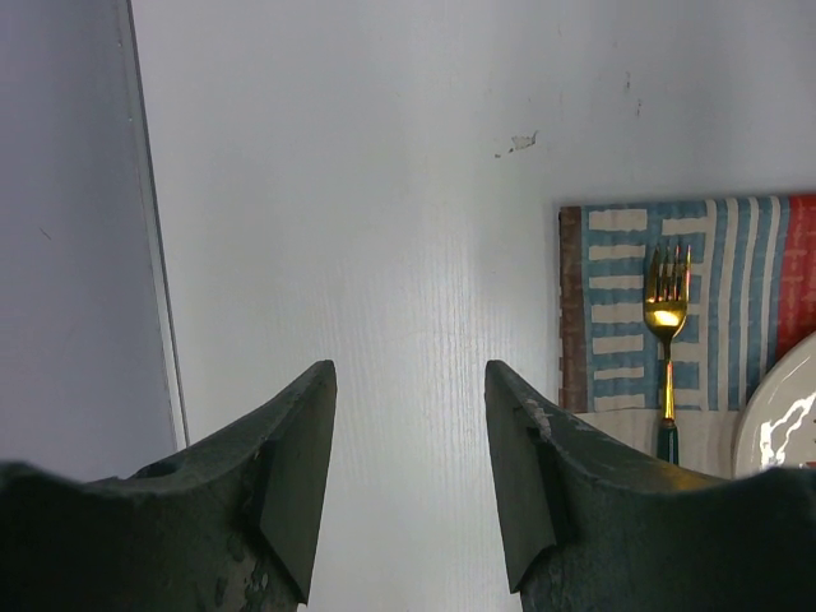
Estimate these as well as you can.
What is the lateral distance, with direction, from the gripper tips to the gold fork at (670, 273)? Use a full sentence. Taken left-right from the claw, the gold fork at (670, 273) is located 152 mm right.
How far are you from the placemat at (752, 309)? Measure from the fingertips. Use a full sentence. Measured at the fingertips, my distance to the placemat at (752, 309) is 241 mm.
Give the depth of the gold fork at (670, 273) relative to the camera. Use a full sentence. The distance from the camera to the gold fork at (670, 273) is 289 mm.
